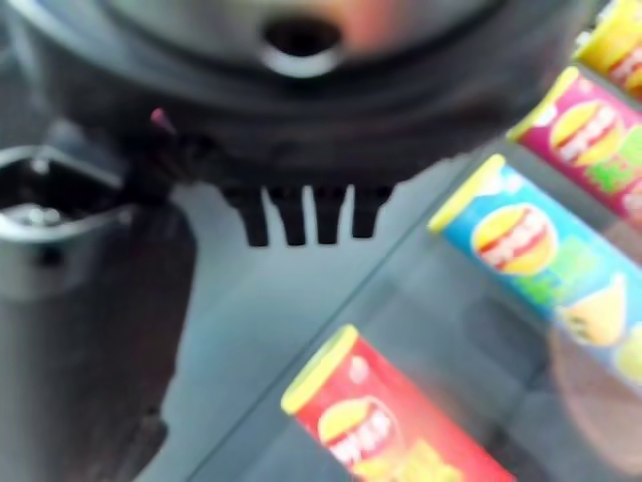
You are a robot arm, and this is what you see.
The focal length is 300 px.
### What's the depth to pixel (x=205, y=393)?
31.4 cm.

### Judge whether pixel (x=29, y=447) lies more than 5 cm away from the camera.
Yes.

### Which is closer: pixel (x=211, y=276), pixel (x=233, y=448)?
Pixel (x=233, y=448).

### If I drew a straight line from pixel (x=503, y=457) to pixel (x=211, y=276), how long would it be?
36.0 cm.

